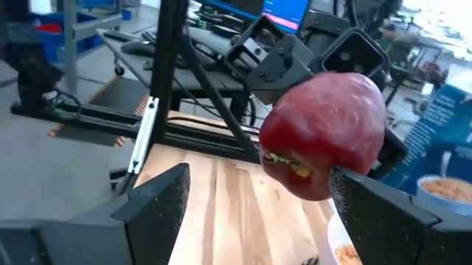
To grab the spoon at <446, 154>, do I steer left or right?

right

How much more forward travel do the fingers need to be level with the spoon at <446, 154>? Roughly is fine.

267mm

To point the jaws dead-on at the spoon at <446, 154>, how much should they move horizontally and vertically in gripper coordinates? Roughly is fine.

right: 339mm, down: 118mm

